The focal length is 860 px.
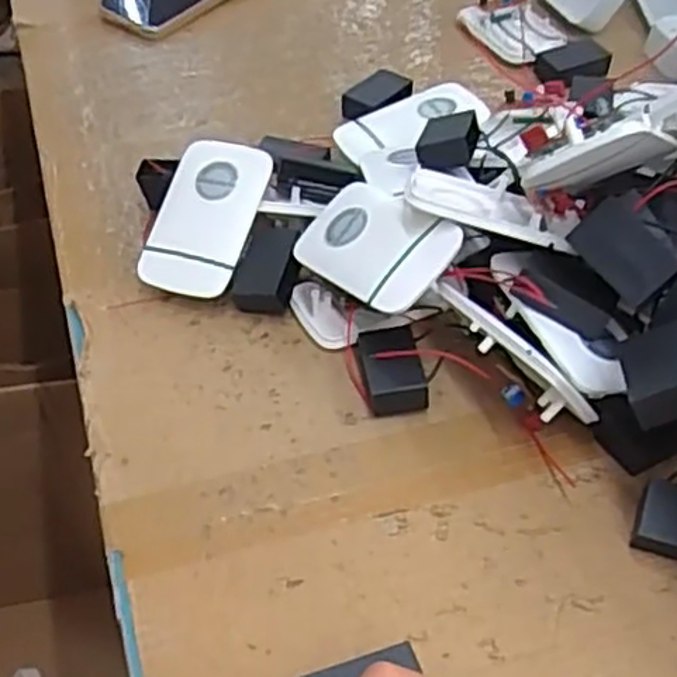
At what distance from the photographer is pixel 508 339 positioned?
0.41 metres

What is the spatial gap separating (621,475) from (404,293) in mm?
136

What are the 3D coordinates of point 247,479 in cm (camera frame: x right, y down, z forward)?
(-4.5, 6.9, 40.9)

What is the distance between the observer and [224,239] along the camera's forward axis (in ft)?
1.63

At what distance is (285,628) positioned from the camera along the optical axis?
35.1 cm

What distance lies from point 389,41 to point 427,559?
49.0cm

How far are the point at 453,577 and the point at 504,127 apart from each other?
32.9 centimetres

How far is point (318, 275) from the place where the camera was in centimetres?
46.8

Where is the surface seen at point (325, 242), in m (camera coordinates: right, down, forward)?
(-0.008, -0.049, 0.474)

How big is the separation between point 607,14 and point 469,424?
0.45 metres

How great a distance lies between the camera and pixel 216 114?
2.138ft

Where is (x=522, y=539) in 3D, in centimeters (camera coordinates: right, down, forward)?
(8.3, 9.2, 38.5)

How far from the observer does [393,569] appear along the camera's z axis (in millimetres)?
373

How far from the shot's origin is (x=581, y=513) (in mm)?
397

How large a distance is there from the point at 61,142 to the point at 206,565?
0.38m

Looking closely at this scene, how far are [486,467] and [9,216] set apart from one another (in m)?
0.99

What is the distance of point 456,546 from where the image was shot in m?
0.38

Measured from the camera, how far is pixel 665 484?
14.99 inches
